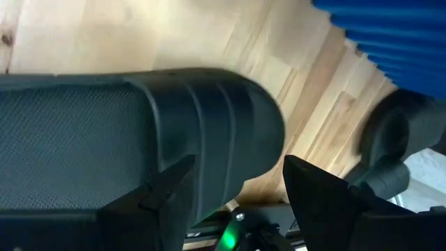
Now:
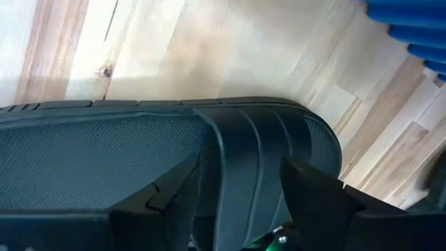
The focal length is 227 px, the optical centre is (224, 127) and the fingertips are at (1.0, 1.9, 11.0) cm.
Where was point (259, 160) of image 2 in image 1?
[200, 130]
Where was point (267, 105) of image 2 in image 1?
[207, 72]
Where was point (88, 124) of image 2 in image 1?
out of view
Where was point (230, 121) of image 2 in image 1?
[166, 89]
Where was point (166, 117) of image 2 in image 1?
[91, 87]
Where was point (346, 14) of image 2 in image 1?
out of view
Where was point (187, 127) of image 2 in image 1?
[116, 96]
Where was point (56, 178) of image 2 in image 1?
out of view
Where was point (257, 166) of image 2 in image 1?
[198, 137]
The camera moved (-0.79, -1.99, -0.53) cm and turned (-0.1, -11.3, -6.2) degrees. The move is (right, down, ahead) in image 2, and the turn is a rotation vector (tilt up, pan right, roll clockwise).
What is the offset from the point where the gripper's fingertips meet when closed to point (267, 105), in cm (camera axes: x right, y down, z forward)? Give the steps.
Same point in image 1: (207, 72)
Lens distortion: small
With the camera's turn undone = (207, 72) rotated by (0.1, 11.3, 6.2) degrees = (258, 72)
Shift in y = 72 - 105 = -33 px
Pixels from centre = 72 - 127 = -55 px
Depth = (focal length * move down - pixels from centre * move ahead) / shift = (227 * (-1.99) - (-55) * (-0.53)) / (-33) = (-451.73 - 29.15) / (-33) = -480.88 / (-33) = 14.6 cm
Right of the camera = (x - centre x) * depth / focal length = (267 - 224) * 14.6 / 227 = 2.8 cm
Down from the camera = (y - centre y) * depth / focal length = (105 - 127) * 14.6 / 227 = -1.4 cm
Offset = (right, down, depth) - fingertips = (2.8, -1.4, 14.6) - (1.0, 1.9, 11.0) = (1.8, -3.3, 3.6) cm
Is that point where the fingertips would close? no
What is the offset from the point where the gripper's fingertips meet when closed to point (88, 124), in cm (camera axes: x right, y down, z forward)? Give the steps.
Same point in image 1: out of view, so can't triangulate
Depth by eye ~ 12.1 cm
Right of the camera = (x - centre x) * depth / focal length = (88 - 224) * 12.1 / 227 = -7.2 cm
Down from the camera = (y - centre y) * depth / focal length = (124 - 127) * 12.1 / 227 = -0.2 cm
Offset = (right, down, depth) - fingertips = (-7.2, -0.2, 12.1) - (1.0, 1.9, 11.0) = (-8.2, -2.1, 1.1) cm
Is that point where the fingertips would close? no
